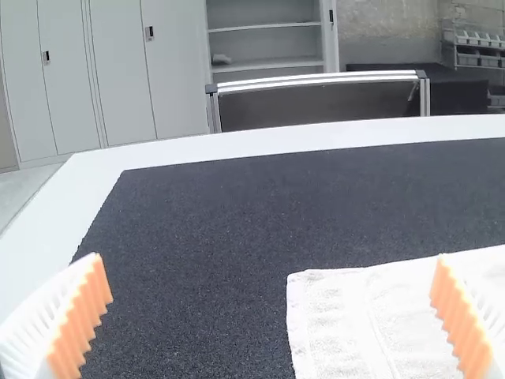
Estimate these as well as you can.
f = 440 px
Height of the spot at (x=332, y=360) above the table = 0.0 cm.
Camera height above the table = 28.9 cm.
